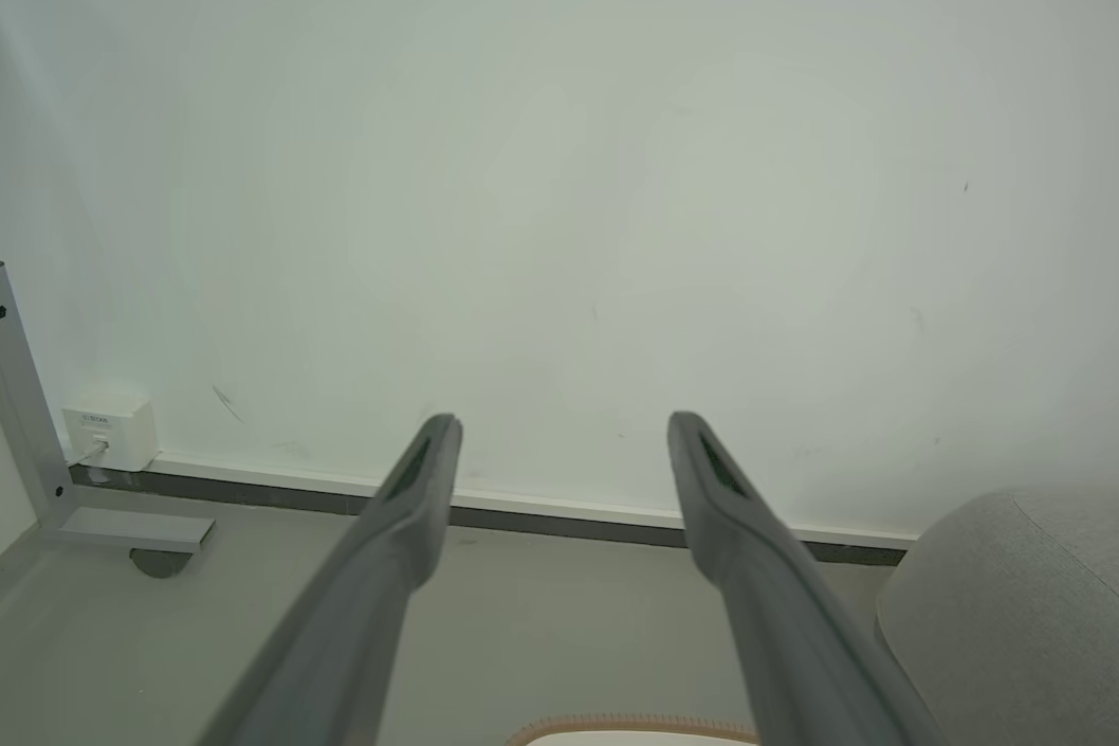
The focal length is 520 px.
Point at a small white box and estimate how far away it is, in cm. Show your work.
Pixel: (107, 419)
Opposite edges: (109, 395), (109, 468)
Size in pixels = 468 - 395 = 73 px
Actual size: about 9.8 cm
Depth = focal length * actual size / size in pixels = 520 * 9.8 / 73 = 69.8 cm
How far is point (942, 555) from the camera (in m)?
0.553
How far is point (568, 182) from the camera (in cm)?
57.6
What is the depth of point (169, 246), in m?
0.590
